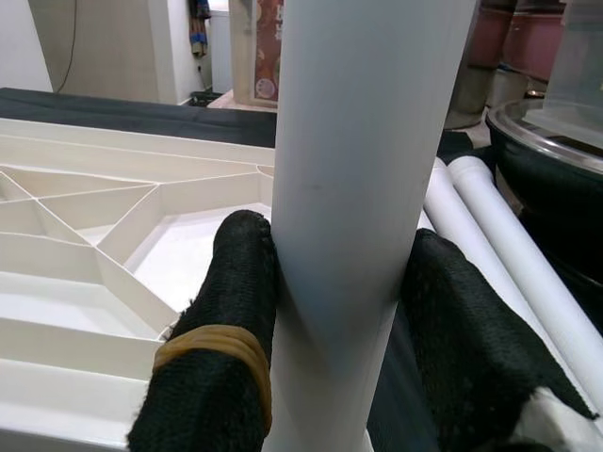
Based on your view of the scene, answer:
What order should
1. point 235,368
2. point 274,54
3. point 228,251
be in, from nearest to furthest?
point 235,368, point 228,251, point 274,54

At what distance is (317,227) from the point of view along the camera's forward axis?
2.98 inches

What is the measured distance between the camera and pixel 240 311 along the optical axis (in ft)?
0.205

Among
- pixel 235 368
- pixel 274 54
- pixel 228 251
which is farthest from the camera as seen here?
pixel 274 54

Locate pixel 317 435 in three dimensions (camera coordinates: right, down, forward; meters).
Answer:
(0.003, 0.057, 0.102)

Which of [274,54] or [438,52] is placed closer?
[438,52]

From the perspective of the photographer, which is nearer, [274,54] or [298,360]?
[298,360]

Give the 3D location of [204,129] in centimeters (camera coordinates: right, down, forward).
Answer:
(-14.7, -13.2, 56.3)

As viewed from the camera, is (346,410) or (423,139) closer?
(423,139)

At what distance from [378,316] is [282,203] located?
0.034 m

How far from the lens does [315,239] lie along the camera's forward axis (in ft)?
0.252

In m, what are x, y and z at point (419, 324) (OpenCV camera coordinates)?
(0.024, 0.022, 0.079)

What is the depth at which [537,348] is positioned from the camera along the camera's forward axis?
61mm

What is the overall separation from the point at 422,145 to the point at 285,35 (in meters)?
0.032

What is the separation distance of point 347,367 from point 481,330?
38 mm

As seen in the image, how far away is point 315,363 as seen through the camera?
9.1 cm

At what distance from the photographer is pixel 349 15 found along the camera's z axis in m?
0.061

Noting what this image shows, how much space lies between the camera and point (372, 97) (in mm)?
65

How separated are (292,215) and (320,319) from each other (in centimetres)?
2.5

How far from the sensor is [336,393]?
3.71 inches

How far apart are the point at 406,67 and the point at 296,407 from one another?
0.276 feet

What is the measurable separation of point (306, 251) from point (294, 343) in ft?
0.084

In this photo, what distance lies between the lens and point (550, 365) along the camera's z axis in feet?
0.196
